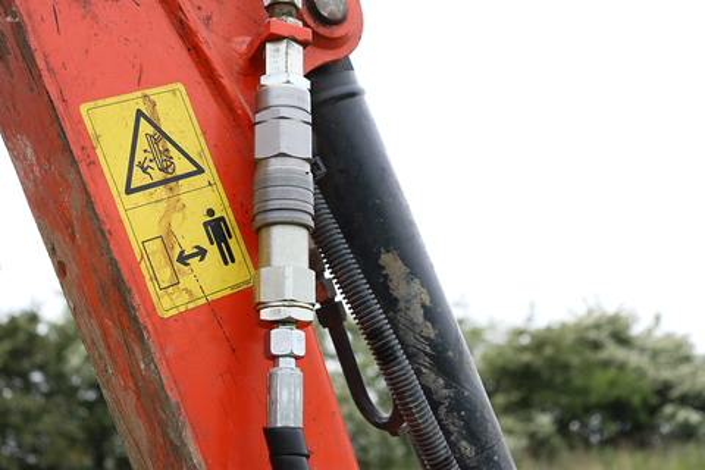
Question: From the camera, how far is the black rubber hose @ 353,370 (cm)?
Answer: about 70.6 cm

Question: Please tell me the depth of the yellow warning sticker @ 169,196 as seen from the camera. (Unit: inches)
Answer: about 22.3 in

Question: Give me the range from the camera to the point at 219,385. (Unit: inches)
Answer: about 21.7 in

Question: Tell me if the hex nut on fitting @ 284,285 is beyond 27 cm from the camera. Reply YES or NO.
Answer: YES

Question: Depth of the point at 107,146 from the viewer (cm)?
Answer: about 55.9 cm

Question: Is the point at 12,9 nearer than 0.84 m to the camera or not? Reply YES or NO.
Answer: YES

